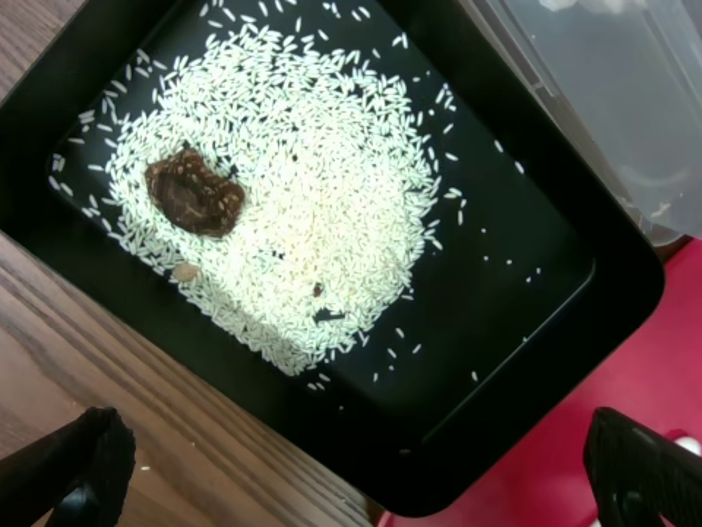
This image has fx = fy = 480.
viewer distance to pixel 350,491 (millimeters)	289
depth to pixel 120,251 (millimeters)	230
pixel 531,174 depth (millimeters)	244
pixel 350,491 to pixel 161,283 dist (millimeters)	168
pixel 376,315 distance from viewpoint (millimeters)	255
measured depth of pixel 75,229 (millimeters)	218
